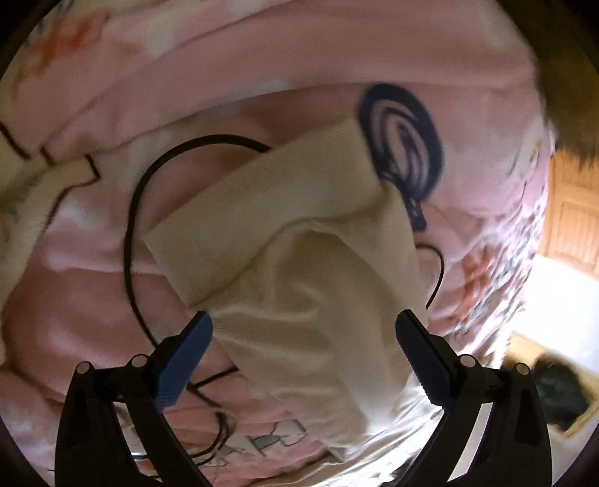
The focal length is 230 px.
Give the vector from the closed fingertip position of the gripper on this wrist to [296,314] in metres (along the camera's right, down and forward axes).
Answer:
(-0.002, 0.007, 0.012)

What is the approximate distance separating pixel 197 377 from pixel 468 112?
30.4 cm

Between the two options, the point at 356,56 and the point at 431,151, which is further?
the point at 431,151

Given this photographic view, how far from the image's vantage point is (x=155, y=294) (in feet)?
0.390

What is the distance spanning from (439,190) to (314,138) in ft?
0.474

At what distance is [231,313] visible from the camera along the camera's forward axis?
13.0 cm

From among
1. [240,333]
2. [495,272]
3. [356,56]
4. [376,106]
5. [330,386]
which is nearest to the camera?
[356,56]

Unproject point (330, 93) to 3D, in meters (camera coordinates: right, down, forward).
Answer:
(0.016, -0.081, 0.101)

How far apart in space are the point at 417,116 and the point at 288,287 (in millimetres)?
141

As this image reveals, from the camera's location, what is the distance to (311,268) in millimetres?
137

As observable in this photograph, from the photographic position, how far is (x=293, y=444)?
0.235m

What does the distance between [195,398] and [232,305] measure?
11.5 centimetres

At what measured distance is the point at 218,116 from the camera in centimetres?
9.4

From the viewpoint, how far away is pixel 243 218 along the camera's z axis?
11.2cm

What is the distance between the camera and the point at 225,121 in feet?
0.318

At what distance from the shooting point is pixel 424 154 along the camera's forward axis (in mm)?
144

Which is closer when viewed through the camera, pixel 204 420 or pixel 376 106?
pixel 376 106

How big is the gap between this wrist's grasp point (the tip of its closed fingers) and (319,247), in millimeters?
37

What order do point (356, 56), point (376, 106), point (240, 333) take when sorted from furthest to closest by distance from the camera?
point (240, 333)
point (376, 106)
point (356, 56)

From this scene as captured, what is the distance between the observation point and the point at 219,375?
155 mm

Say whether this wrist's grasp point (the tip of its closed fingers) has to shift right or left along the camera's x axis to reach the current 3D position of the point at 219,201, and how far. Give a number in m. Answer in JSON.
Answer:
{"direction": "left", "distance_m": 0.039}

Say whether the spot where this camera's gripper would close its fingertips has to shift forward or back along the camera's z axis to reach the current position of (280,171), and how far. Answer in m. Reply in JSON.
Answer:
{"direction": "back", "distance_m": 0.025}

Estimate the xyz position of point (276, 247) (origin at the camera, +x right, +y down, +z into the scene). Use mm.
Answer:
(-13, 0, 126)

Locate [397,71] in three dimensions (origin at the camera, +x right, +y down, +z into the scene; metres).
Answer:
(0.057, -0.103, 0.096)

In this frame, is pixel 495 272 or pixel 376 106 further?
pixel 495 272

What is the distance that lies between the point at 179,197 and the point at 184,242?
0.076 feet

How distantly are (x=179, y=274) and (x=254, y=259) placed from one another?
0.145 ft
